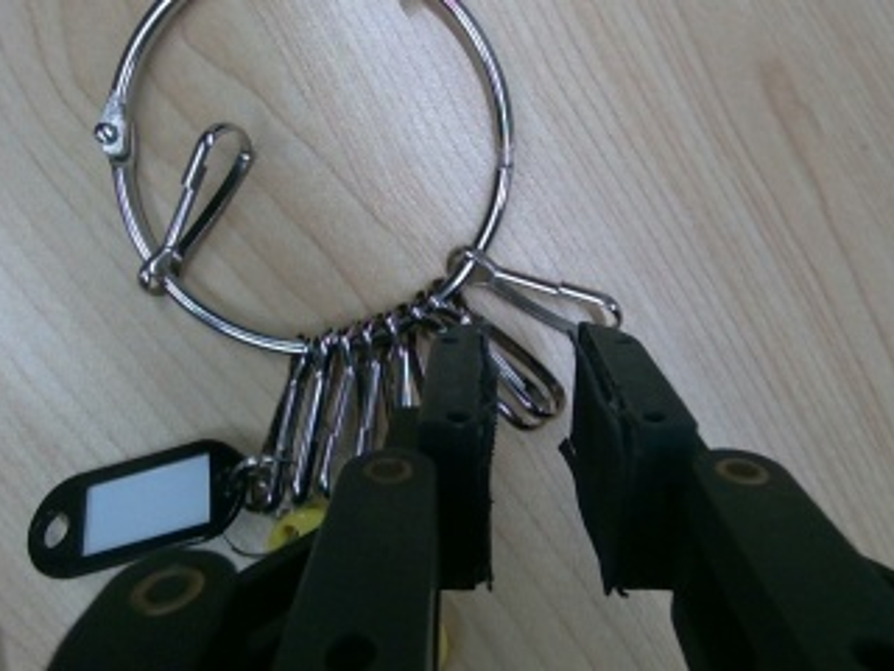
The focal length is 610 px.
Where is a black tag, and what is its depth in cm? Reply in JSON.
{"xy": [152, 501], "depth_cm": 12.4}
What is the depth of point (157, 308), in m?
0.129
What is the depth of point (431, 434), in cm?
7.6
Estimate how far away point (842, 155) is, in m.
0.137
